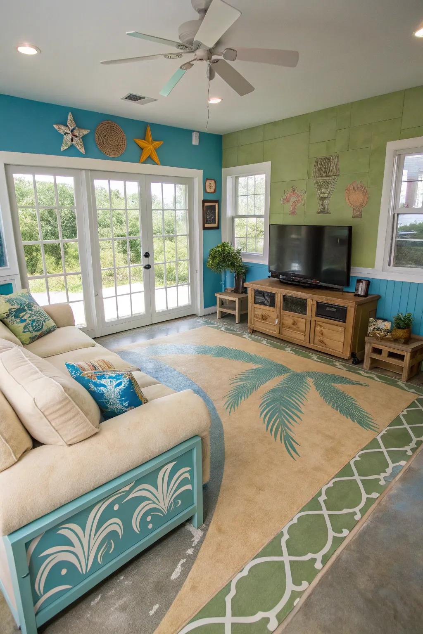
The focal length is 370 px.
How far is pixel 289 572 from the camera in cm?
166

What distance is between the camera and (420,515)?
1.98 meters

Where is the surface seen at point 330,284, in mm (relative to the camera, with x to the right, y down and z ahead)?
(1378, -376, 4262)

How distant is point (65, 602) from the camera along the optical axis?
1442 mm

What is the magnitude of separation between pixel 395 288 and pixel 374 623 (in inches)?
126

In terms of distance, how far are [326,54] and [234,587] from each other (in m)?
3.41

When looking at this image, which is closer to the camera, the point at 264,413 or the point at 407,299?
the point at 264,413

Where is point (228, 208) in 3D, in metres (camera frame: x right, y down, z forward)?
(0.27, -1.72, 5.82)

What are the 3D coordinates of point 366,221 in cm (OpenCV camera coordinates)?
(172, -106, 407)

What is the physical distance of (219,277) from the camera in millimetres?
6113

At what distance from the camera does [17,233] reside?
395 centimetres

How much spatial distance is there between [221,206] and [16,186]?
299 cm

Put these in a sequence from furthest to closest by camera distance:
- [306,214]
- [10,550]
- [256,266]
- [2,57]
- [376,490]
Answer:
[256,266] → [306,214] → [2,57] → [376,490] → [10,550]

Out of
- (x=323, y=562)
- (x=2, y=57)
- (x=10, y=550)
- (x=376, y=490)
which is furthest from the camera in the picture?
(x=2, y=57)

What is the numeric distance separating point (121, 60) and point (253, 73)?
133 centimetres

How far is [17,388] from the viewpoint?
152 centimetres

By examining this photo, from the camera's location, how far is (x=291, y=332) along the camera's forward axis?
4.52 m

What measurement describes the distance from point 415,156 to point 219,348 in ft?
9.39

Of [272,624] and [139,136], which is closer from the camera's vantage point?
[272,624]

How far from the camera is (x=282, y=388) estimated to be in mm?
3406

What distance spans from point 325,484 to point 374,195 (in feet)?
10.1

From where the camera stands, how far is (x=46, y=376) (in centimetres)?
158

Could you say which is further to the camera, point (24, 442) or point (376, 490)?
point (376, 490)
